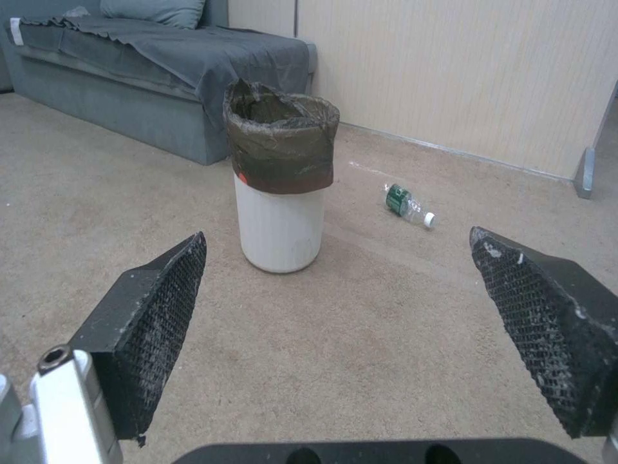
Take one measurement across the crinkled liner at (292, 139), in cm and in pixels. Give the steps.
Physical size: about 20.2 cm
Edges: (227, 133), (332, 144)
Apparent size = sqrt((332 - 227)^2 + (144 - 133)^2) = 106 px
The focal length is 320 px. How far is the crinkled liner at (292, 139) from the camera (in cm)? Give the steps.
Depth = focal length * physical size / apparent size = 320 * 20.2 / 106 = 61.0 cm
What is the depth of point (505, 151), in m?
1.358
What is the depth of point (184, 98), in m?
1.054
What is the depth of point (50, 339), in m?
0.549
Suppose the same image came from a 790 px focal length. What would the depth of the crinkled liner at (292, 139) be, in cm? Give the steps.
Depth = focal length * physical size / apparent size = 790 * 20.2 / 106 = 150.5 cm
